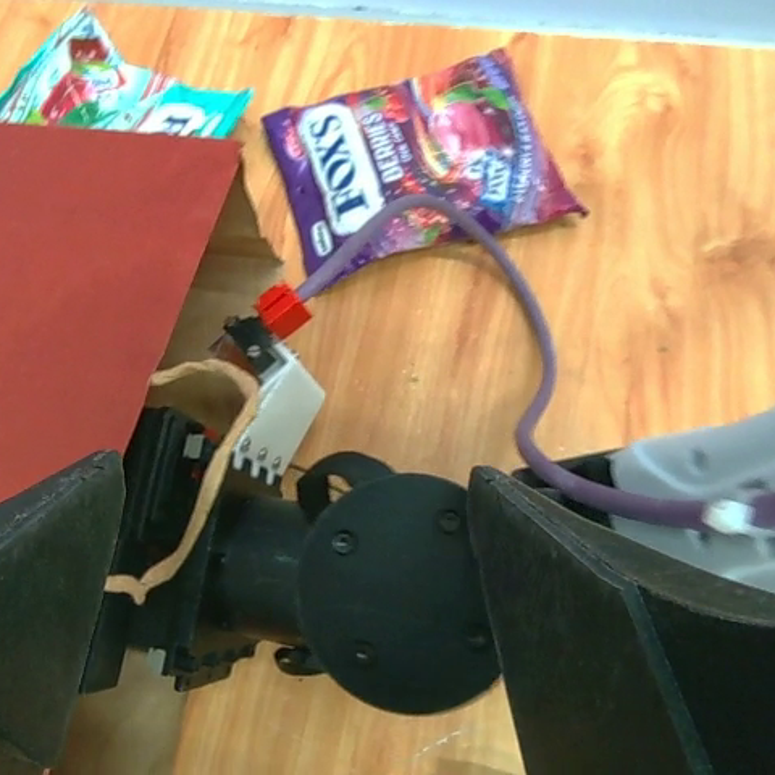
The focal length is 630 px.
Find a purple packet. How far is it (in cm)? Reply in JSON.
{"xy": [449, 133], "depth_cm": 37.1}
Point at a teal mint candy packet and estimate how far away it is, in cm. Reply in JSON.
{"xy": [76, 81], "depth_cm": 42.0}
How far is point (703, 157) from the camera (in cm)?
37.9
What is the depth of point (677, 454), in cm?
16.6
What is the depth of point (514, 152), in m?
0.36
